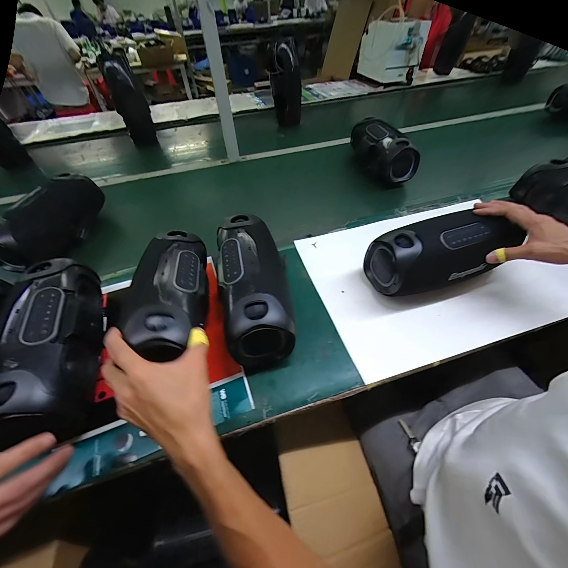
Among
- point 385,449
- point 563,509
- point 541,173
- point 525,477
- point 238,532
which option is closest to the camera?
point 563,509

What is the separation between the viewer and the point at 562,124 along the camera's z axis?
1027 mm

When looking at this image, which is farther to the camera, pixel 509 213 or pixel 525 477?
pixel 509 213

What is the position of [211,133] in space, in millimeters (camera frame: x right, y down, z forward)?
(-365, -760, 1267)

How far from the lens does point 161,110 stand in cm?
150.0

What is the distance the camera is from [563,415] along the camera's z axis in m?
0.23

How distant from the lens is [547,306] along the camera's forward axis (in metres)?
0.49

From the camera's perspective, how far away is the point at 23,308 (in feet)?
1.22

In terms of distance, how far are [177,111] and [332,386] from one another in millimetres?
1775

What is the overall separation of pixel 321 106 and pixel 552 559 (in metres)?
1.63

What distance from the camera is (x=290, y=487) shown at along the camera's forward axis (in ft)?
1.46

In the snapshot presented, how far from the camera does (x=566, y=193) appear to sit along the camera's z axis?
0.58m

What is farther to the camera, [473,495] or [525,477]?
[473,495]

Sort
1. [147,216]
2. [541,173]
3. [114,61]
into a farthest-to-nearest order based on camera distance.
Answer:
1. [114,61]
2. [147,216]
3. [541,173]

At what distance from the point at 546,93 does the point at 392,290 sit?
5.822 feet

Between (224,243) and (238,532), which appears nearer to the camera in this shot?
(238,532)

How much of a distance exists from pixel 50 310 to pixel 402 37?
5.436 ft

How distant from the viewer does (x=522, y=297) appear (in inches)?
19.95

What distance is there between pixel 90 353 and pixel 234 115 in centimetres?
129.1

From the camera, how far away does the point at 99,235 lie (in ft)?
2.55

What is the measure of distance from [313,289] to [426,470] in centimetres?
37.2

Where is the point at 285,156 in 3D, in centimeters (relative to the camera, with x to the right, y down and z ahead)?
(0.7, -48.7, 96.0)

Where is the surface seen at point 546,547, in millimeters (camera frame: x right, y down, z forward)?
(163, 163, 155)
